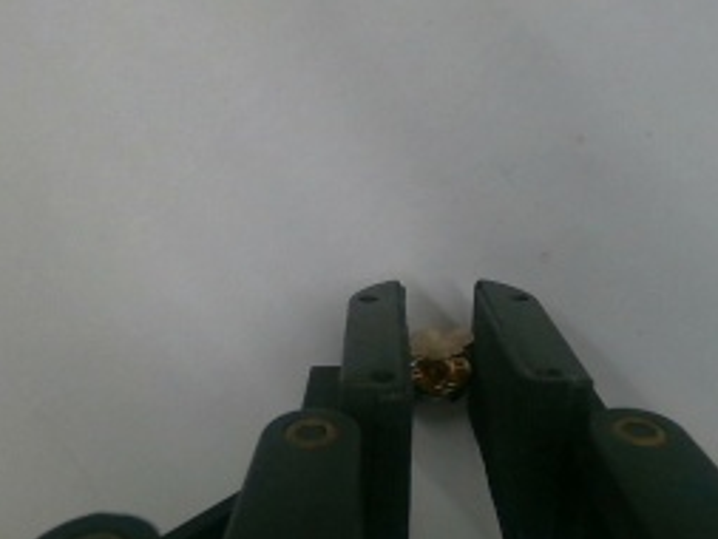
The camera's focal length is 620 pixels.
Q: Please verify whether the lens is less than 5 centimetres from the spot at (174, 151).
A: nope
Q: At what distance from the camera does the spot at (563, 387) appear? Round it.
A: about 7 centimetres
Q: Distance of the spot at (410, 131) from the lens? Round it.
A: about 11 centimetres
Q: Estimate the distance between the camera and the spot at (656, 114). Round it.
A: about 11 centimetres
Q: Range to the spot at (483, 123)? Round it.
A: about 11 centimetres
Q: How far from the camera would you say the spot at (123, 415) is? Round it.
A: about 11 centimetres
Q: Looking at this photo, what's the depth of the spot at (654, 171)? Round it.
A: about 11 centimetres
